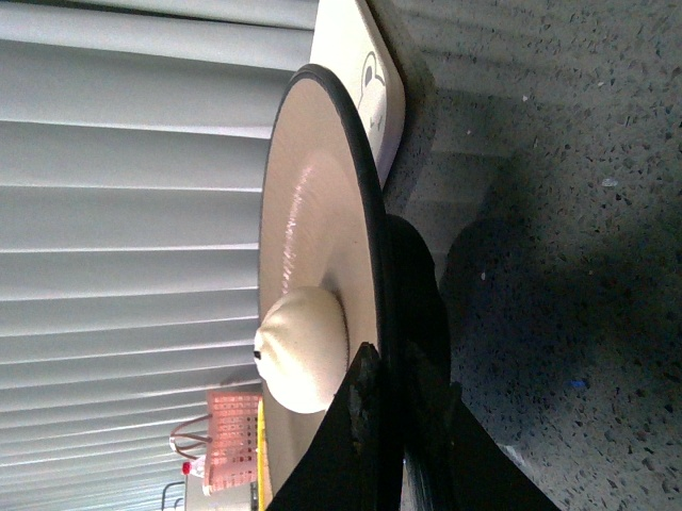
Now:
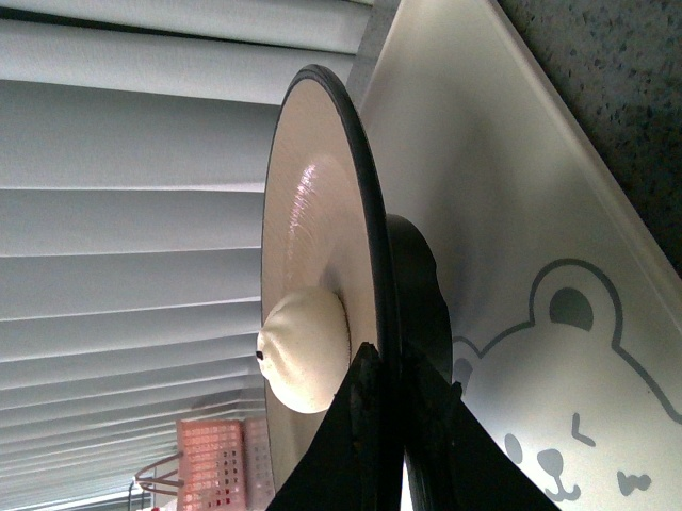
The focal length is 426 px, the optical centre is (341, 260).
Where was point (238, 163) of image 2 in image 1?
[251, 110]
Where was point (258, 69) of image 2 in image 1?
[260, 39]
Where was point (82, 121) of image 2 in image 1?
[156, 80]
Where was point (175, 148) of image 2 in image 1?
[211, 99]
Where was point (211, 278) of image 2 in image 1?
[235, 223]
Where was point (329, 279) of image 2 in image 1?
moved
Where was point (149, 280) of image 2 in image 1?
[190, 222]
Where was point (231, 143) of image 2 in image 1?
[247, 96]
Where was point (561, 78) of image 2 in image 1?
out of view
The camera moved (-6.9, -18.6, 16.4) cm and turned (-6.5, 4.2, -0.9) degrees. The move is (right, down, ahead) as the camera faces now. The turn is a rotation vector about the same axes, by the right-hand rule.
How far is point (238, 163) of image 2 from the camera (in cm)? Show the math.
Same point in image 1: (251, 110)
Lens distortion: small
Without the rotation = (251, 110) rotated by (6.5, -4.2, 0.9) degrees = (215, 48)
Parallax in y = 48 - 163 = -115 px
Pixels from centre = 48 - 260 = -212 px
Depth = (focal length · move down - pixels from centre · move ahead) / parallax = (426 · (-18.6) - (-212) · 16.4) / (-115) = (-7923.6 - (-3476.8)) / (-115) = -4446.8 / (-115) = 38.7 cm
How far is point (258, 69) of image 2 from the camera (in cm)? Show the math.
Same point in image 1: (260, 39)
Lens distortion: small
Without the rotation = (260, 39) rotated by (6.5, -4.2, 0.9) degrees = (224, -33)
Parallax in y = -33 - 69 = -102 px
Pixels from centre = -33 - 260 = -293 px
Depth = (focal length · move down - pixels from centre · move ahead) / parallax = (426 · (-18.6) - (-293) · 16.4) / (-102) = (-7923.6 - (-4805.2)) / (-102) = -3118.4 / (-102) = 30.6 cm
